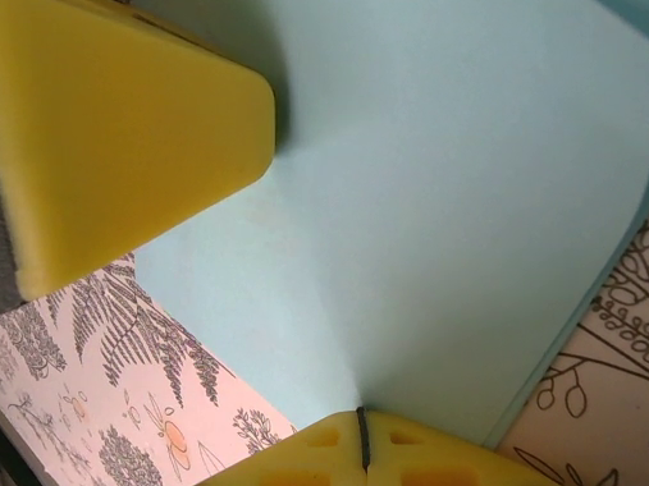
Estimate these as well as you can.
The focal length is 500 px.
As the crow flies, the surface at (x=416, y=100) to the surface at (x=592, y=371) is 0.041 m.
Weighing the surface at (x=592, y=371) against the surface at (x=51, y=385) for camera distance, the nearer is the surface at (x=592, y=371).
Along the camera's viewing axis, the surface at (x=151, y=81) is 0.062 m out.
